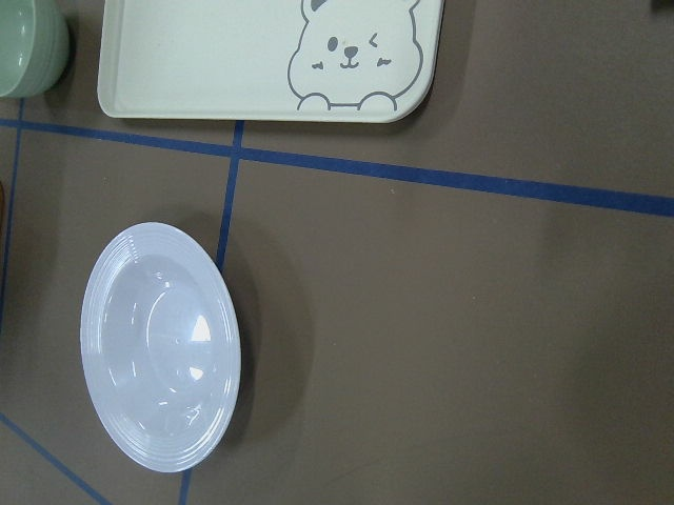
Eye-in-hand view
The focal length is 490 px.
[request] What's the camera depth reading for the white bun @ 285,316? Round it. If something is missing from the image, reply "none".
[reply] none
[request] At what distance from the camera does the point at 126,369 appear? Round it.
[reply] 48 centimetres.
[request] Does the gap between the lens and the point at 193,397 exceed 20 centimetres? (yes/no)
[reply] Yes.
